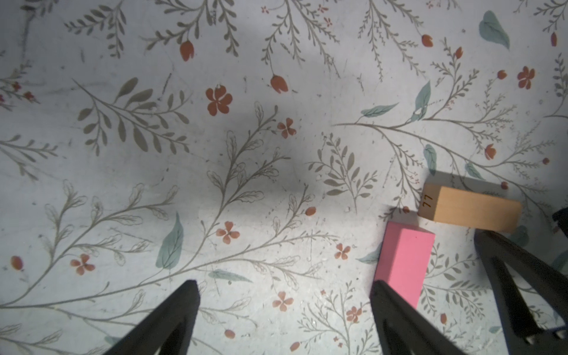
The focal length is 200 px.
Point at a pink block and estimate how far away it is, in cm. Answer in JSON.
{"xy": [407, 242], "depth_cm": 13.6}
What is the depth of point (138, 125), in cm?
11.7
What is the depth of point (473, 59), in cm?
14.7
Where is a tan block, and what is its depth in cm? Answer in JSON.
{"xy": [452, 206], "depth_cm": 14.1}
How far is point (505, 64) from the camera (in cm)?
15.2
